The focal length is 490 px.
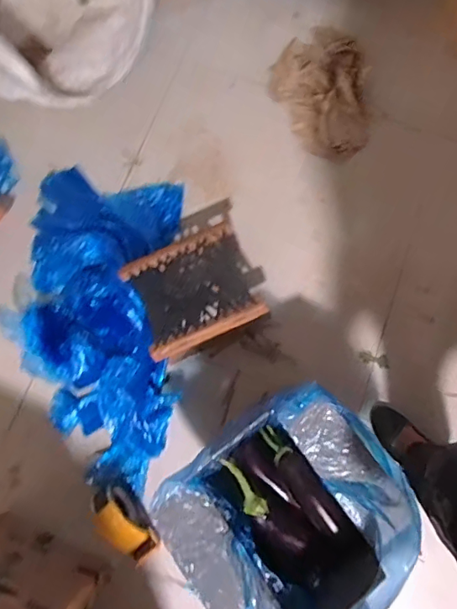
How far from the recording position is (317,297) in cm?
123.0

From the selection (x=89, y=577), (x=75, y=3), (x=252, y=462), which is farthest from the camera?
(x=75, y=3)

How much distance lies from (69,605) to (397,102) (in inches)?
53.29

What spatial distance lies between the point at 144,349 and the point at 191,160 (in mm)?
517

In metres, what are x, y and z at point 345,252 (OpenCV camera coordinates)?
(0.312, -0.143, 1.250)

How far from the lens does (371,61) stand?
49.81 inches

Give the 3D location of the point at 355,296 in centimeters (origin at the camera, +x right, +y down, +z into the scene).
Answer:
(32.9, -2.7, 122.2)

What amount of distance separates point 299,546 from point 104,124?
1.134 metres

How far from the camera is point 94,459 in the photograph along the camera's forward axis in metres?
1.250

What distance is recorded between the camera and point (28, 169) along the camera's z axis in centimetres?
138.9

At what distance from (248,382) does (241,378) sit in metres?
0.020

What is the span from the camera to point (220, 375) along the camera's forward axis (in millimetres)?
1237

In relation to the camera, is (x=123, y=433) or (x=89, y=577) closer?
(x=89, y=577)

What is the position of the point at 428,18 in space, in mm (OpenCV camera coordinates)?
(535, -768, 1181)

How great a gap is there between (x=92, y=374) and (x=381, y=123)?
99.1 cm

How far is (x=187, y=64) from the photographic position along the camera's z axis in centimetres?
130.5

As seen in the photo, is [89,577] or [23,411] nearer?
[89,577]

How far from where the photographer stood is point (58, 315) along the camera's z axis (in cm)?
125.3

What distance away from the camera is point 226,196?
1.309 meters

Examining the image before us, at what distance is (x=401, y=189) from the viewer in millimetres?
1248

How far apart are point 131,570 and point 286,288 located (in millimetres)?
761

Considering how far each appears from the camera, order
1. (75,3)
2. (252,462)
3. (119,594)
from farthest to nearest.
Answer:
1. (75,3)
2. (119,594)
3. (252,462)
